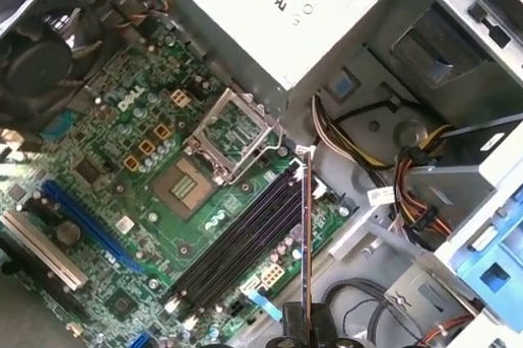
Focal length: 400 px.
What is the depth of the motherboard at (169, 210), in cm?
34.2
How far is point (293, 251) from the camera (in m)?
0.33
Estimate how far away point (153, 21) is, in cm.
33.2
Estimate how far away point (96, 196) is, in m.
0.34
